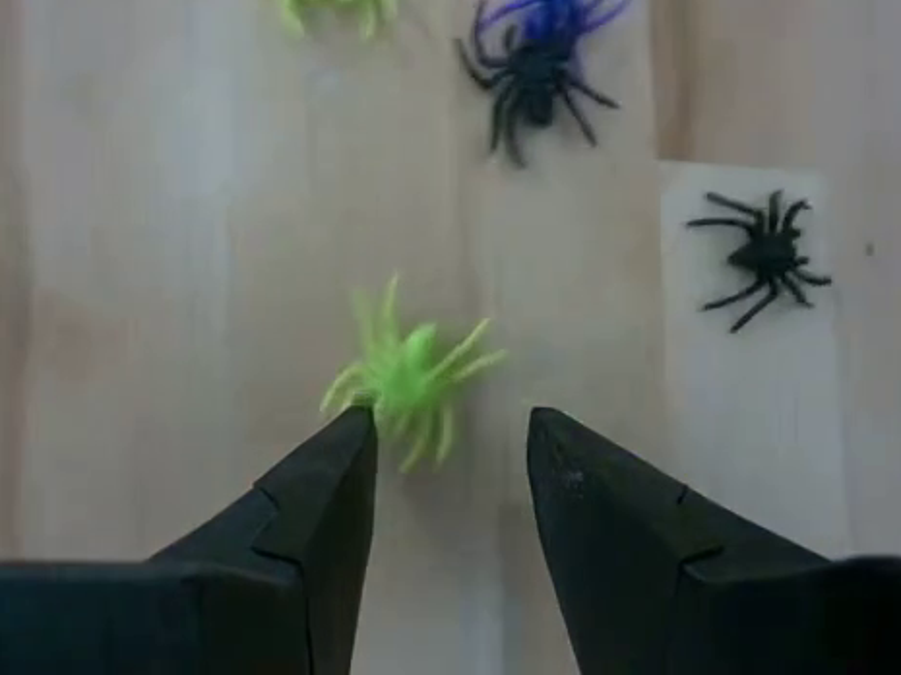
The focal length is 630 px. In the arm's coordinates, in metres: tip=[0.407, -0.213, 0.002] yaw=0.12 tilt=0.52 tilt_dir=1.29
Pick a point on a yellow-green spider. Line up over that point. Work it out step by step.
Yellow-green spider: pixel (407, 373)
Going straight down, the gripper lands at: (443, 438)
Offset right in the picture ≈ -0.007 m
Offset up in the picture ≈ 0.012 m
Picture right, in the arm's axes = (cos(yaw), sin(yaw)) = (cos(0.12), sin(0.12)) = (0.993, 0.120)
Picture up, in the arm's axes = (-sin(yaw), cos(yaw)) = (-0.120, 0.993)
Move = offset right × picture right + offset up × picture up = -0.007 × (0.993, 0.120) + 0.012 × (-0.120, 0.993) = (-0.008, 0.011) m
Target = tip + move = (0.407, -0.213) + (-0.008, 0.011) = (0.399, -0.202) m
Length of the move = √((-0.008)² + 0.011²) = 0.014 m
Already lined up (within 0.02 m)? 0.014 < 0.02, so yes
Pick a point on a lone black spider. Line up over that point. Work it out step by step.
Lone black spider: pixel (766, 258)
Going straight down, the gripper lands at: (443, 438)
Offset right in the picture ≈ 0.075 m
Offset up in the picture ≈ 0.038 m
Picture right, in the arm's axes = (cos(yaw), sin(yaw)) = (cos(0.12), sin(0.12)) = (0.993, 0.120)
Picture up, in the arm's axes = (-sin(yaw), cos(yaw)) = (-0.120, 0.993)
Move = offset right × picture right + offset up × picture up = 0.075 × (0.993, 0.120) + 0.038 × (-0.120, 0.993) = (0.070, 0.047) m
Target = tip + move = (0.407, -0.213) + (0.070, 0.047) = (0.477, -0.166) m
Length of the move = √(0.070² + 0.047²) = 0.084 m
Already lined up (within 0.02 m)? 0.084 ≥ 0.02, so no
